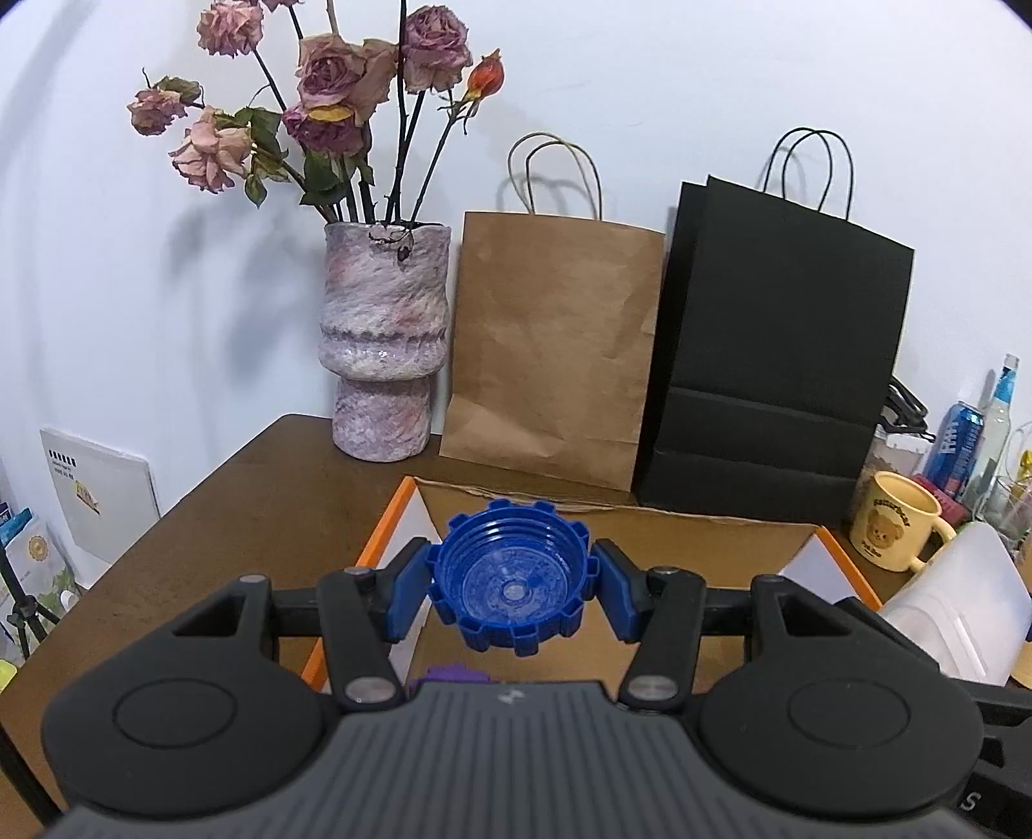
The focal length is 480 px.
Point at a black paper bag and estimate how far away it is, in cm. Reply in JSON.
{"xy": [774, 362], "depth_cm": 40.3}
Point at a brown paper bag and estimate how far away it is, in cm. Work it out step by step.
Pixel: (556, 348)
Opposite edges: (456, 294), (654, 321)
Span in pixels = √((654 - 456)² + (321 - 294)²) = 200 px
Physical span ≈ 20.2 cm
Distance = focal length · physical span / span in pixels = 480 · 20.2 / 200 = 48.5 cm
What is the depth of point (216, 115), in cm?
27.1
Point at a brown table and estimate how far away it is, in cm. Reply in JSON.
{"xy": [257, 492], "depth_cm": 40.2}
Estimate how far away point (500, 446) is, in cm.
49.9
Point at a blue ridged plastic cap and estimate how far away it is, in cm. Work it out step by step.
Pixel: (513, 575)
Opposite edges: (432, 573), (596, 583)
Span in pixels = √((596 - 432)² + (583 - 573)²) = 164 px
Physical span ≈ 4.8 cm
Distance = focal length · physical span / span in pixels = 480 · 4.8 / 164 = 14.0 cm
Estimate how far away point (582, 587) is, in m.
0.129
